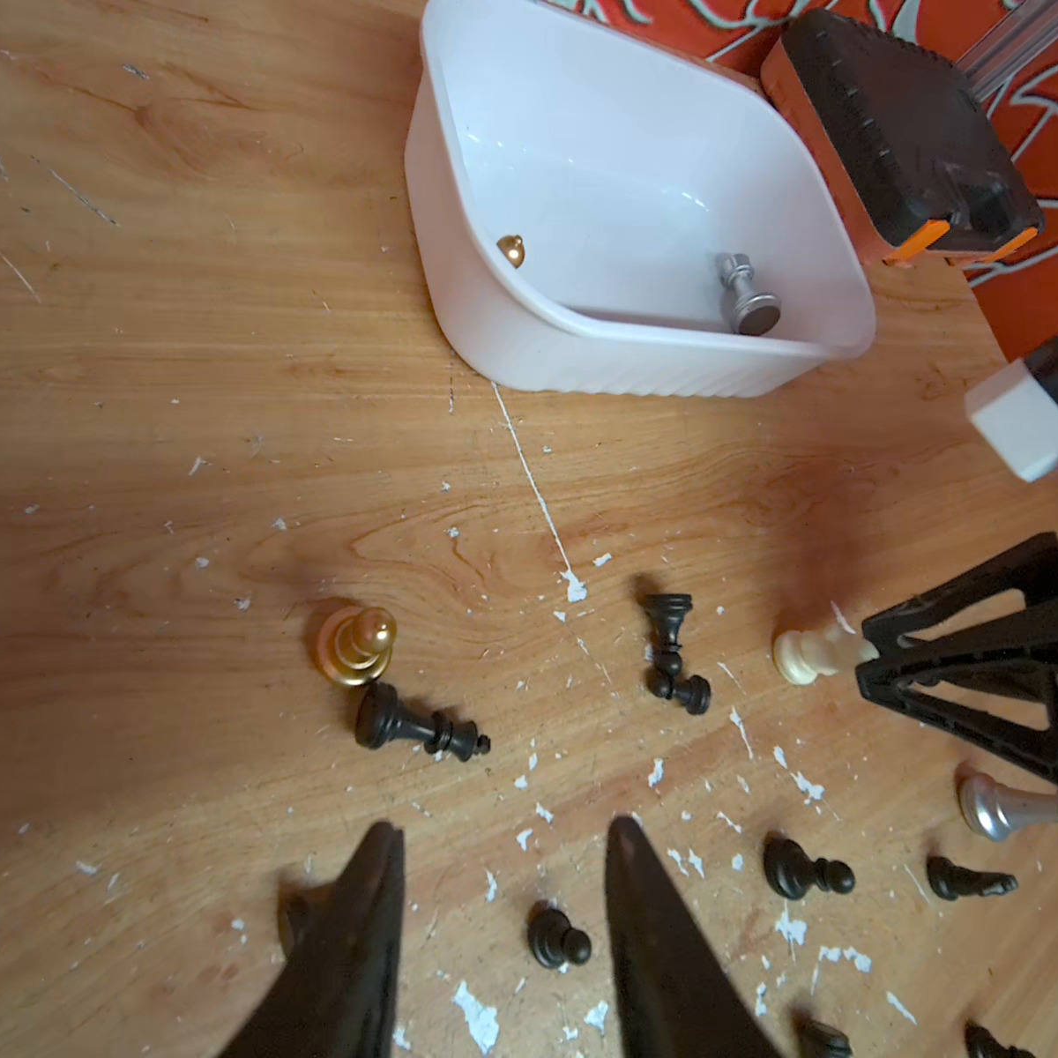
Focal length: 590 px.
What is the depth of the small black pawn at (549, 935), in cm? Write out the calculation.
True size ~ 2.2 cm
Opposite edges: (530, 917), (580, 965)
Size in pixels = sqrt((580 - 530)**2 + (965 - 917)**2) = 69 px
Depth = focal length * true size / size in pixels = 590 * 2.2 / 69 = 18.8 cm
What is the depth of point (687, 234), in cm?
37.2
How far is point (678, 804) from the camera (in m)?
0.241
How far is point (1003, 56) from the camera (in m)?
0.582
